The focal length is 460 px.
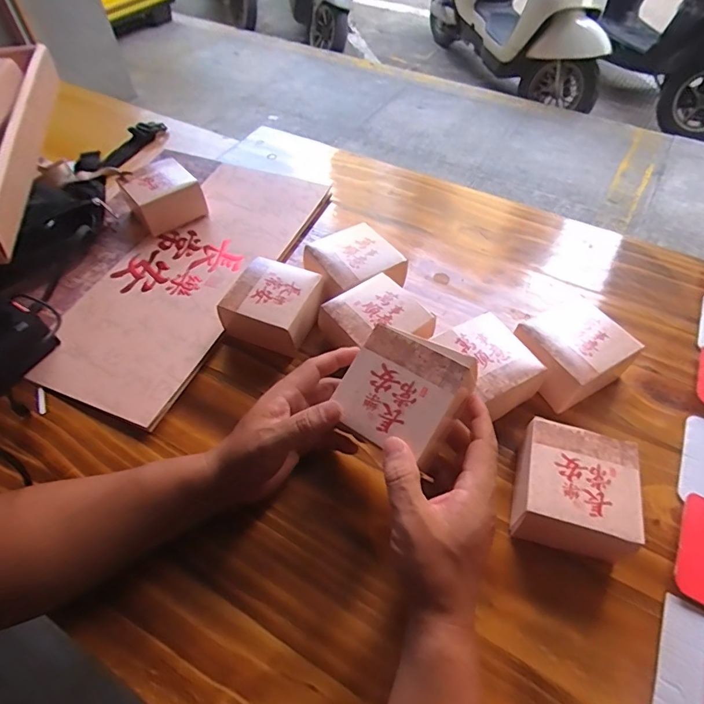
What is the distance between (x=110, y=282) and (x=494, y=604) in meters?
0.56

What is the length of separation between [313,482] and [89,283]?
1.319 feet

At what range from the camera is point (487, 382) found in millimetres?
425

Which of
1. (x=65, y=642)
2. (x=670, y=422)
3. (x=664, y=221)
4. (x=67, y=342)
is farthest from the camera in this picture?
(x=664, y=221)

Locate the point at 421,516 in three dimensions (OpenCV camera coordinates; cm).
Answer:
(4.4, 10.5, 29.5)

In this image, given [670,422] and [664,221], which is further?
[664,221]

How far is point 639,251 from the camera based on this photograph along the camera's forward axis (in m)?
0.60

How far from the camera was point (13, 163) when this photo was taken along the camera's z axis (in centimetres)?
53.1

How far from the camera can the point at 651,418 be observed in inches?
18.11

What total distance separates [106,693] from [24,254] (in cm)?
98.3

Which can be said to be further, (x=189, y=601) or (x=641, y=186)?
(x=641, y=186)

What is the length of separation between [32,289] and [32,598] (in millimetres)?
438

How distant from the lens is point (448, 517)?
0.978ft

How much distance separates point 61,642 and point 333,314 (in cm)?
105.0

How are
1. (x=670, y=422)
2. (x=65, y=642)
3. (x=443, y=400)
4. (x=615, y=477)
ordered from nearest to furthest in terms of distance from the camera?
1. (x=443, y=400)
2. (x=615, y=477)
3. (x=670, y=422)
4. (x=65, y=642)

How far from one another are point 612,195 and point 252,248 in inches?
78.78

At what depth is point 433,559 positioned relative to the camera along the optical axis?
287mm

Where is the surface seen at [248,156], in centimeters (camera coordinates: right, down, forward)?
(-17.3, -32.8, 77.4)

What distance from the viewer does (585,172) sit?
214.2 cm

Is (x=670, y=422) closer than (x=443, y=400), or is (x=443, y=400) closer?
(x=443, y=400)

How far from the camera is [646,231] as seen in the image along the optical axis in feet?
6.04

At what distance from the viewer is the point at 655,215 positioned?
6.366 ft

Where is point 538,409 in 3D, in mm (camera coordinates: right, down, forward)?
(188, 58, 468)
